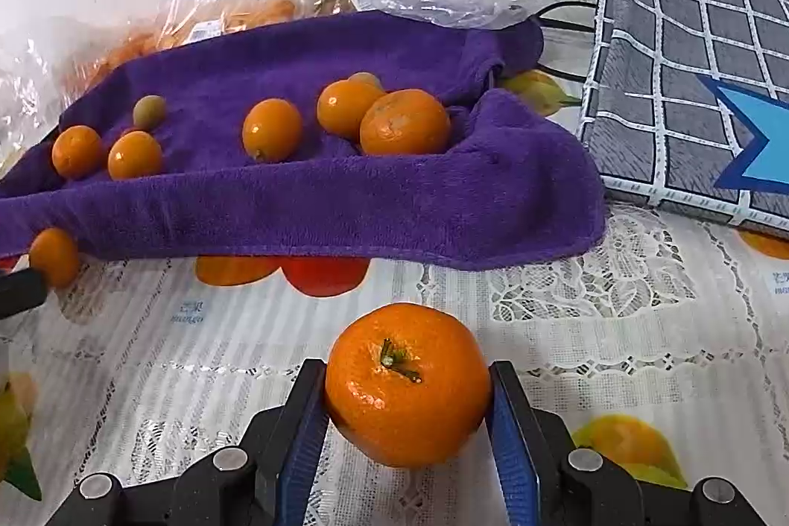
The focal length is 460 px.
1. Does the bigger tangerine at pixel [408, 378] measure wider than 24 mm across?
yes
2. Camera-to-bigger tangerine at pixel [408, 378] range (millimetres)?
98 mm
